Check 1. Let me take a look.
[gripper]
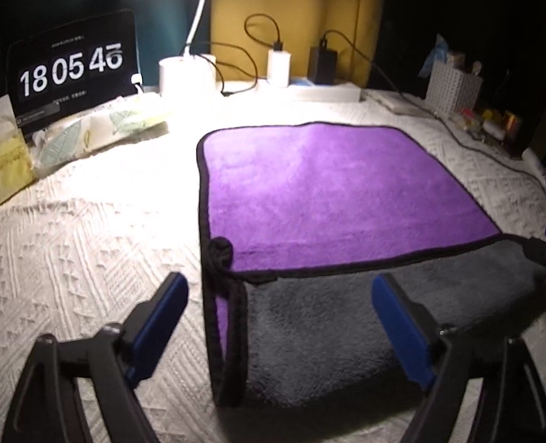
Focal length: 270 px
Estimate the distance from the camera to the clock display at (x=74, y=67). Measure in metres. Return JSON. {"value_m": 0.270}
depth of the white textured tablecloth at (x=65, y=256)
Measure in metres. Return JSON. {"value_m": 0.158}
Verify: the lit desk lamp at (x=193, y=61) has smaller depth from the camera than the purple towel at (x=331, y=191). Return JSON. {"value": false}
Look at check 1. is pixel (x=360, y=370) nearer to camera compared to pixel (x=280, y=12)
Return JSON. {"value": true}
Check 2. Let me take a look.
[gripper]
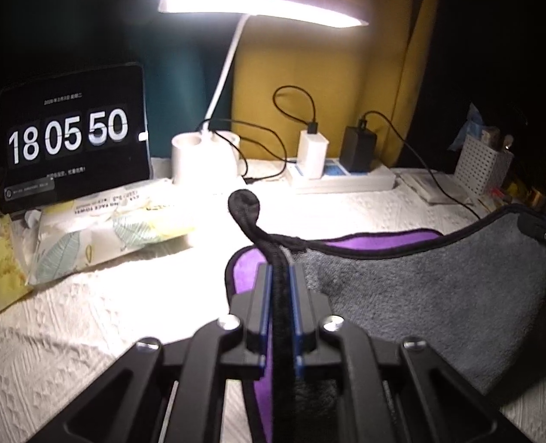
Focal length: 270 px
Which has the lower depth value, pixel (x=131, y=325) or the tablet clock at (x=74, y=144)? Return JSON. {"value": "pixel (x=131, y=325)"}
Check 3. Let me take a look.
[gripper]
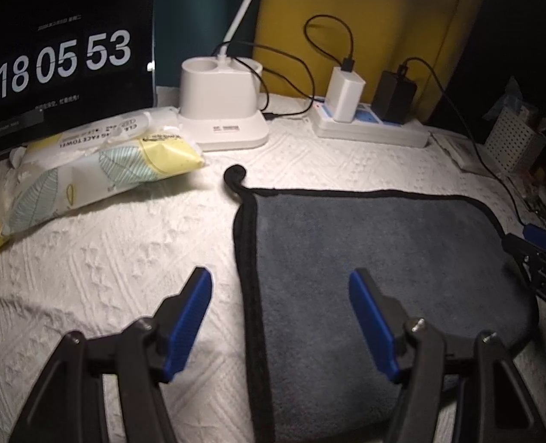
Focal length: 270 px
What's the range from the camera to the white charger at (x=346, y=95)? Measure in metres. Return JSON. {"value_m": 0.270}
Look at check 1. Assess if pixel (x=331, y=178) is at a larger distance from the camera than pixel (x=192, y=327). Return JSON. {"value": true}
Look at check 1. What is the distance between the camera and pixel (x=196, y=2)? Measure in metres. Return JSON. {"value_m": 0.314}
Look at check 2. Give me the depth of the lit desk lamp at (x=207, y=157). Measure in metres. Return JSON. {"value_m": 0.318}
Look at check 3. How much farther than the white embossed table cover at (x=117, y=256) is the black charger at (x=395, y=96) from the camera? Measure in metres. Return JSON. {"value_m": 0.127}
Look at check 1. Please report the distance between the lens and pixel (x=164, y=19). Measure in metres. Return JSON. {"value_m": 0.313}
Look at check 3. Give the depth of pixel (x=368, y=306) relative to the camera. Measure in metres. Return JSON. {"value_m": 0.091}
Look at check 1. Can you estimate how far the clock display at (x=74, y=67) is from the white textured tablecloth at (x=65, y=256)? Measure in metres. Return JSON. {"value_m": 0.325}
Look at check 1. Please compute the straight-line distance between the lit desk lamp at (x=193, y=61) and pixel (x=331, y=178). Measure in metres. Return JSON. {"value_m": 0.278}
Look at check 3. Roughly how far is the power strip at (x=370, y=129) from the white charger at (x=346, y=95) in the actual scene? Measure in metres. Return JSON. {"value_m": 0.063}
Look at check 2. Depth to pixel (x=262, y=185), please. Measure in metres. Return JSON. {"value_m": 0.380}
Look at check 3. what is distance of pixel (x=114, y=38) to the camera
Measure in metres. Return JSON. {"value_m": 0.203}
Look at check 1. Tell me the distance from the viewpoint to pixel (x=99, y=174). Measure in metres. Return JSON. {"value_m": 0.228}
